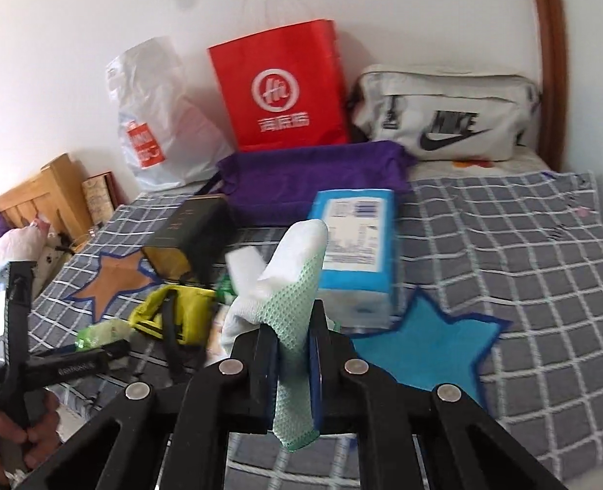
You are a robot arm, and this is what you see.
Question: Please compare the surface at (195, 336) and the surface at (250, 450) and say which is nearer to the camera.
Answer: the surface at (250, 450)

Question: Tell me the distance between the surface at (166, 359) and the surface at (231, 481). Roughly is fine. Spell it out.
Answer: fourteen centimetres

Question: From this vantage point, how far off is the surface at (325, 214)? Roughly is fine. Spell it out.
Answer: thirty-two centimetres

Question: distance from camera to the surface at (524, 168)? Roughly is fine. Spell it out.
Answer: forty-three centimetres

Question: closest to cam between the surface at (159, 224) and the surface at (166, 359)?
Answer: the surface at (166, 359)

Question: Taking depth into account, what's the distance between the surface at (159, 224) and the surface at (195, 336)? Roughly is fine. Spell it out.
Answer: thirty-one centimetres

